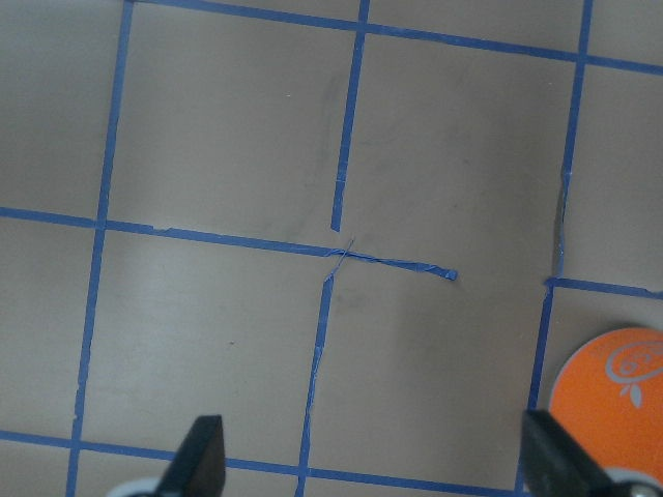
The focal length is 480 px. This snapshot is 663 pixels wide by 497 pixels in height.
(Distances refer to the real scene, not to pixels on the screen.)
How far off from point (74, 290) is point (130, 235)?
8.4 cm

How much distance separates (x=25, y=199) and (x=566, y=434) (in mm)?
547

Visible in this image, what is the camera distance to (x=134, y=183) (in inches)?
19.84

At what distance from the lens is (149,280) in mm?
508

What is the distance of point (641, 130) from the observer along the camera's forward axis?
510mm

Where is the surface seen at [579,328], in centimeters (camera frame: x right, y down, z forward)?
(26.6, 8.5, 51.8)

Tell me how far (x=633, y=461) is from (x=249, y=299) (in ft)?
1.216

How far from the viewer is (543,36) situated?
0.504 metres

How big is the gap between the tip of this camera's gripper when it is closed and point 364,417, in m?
0.379

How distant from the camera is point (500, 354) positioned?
1.699 ft

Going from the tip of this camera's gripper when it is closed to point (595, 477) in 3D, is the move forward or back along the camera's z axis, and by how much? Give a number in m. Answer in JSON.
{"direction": "back", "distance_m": 0.050}

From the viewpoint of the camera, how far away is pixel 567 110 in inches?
20.00

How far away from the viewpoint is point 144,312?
51.0 centimetres

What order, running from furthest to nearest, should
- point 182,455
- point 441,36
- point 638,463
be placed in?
point 441,36 > point 638,463 > point 182,455

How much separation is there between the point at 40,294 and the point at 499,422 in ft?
1.673

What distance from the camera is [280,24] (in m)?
0.499

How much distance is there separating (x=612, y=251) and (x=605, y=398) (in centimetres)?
16.6

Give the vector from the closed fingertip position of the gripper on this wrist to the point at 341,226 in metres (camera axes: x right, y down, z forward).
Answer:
(-0.003, -0.083, 0.349)

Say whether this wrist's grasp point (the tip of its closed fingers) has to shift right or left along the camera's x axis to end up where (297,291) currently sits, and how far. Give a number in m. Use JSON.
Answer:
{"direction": "left", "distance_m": 0.049}

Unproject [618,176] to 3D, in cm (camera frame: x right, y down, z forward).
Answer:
(30.5, -7.9, 51.2)

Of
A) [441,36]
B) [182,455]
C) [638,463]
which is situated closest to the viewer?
[182,455]

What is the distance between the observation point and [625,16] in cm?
50.5

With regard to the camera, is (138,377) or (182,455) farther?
(138,377)

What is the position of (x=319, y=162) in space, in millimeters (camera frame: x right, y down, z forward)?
(-14, -93, 506)

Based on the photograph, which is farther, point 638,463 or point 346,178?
point 346,178

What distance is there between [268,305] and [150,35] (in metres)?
0.307

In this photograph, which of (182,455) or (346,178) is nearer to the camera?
(182,455)
